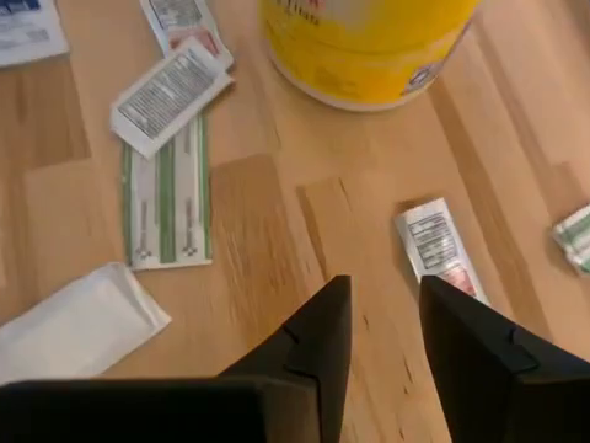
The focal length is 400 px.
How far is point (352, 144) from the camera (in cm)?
21.6
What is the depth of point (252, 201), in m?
0.200
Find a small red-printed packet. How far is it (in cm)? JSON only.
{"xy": [425, 225], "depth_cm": 21.4}
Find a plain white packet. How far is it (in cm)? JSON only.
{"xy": [101, 318], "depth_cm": 17.5}
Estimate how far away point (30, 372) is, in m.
0.166
